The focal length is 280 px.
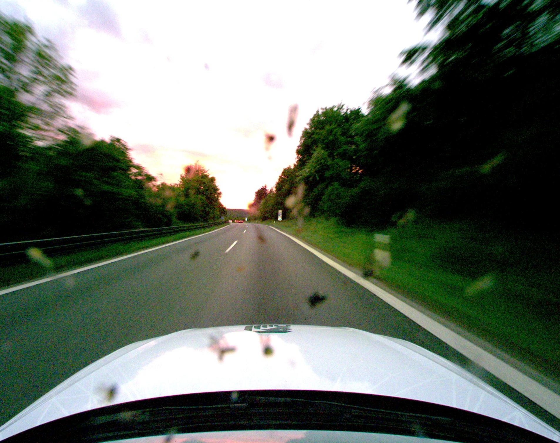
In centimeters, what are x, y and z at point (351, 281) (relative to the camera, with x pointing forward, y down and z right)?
(675, 138, 164)

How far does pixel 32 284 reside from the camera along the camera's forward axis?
21.8 feet

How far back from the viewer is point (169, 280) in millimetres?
6949

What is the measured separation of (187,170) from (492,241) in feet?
243

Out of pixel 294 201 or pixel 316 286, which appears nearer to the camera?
pixel 316 286

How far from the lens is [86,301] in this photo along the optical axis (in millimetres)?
5203

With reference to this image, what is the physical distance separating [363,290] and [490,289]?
2.07 m

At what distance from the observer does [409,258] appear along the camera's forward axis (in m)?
8.64

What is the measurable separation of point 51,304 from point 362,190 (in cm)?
1741

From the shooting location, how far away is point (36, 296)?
5.51 m

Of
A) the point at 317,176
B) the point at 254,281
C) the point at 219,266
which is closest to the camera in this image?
the point at 254,281

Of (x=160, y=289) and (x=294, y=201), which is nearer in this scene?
(x=160, y=289)

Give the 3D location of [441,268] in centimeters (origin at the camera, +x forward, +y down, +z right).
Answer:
(727, 114, 393)

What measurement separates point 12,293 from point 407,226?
1289 cm

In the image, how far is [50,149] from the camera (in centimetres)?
1651

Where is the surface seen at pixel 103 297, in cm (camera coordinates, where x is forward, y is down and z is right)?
(549, 149, -353)

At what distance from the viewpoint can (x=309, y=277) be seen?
23.8ft

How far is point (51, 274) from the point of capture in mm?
7878

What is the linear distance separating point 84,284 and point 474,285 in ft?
26.8

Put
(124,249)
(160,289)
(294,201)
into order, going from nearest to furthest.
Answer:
(160,289), (124,249), (294,201)

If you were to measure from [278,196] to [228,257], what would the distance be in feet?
215

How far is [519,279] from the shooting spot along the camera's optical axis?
16.4 ft

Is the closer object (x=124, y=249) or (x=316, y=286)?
(x=316, y=286)
